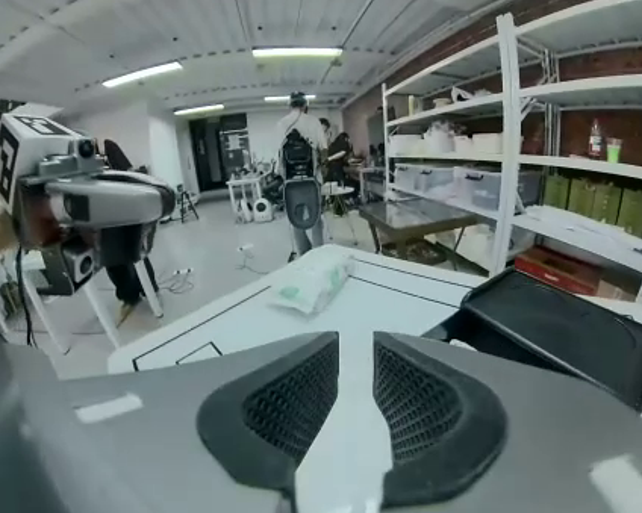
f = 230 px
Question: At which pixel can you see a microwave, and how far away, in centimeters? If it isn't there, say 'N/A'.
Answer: N/A

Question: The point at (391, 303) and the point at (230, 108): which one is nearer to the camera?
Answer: The point at (391, 303).

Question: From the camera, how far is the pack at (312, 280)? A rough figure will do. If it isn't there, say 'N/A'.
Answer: 43 cm.

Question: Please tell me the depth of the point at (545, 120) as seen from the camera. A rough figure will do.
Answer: 110 cm.

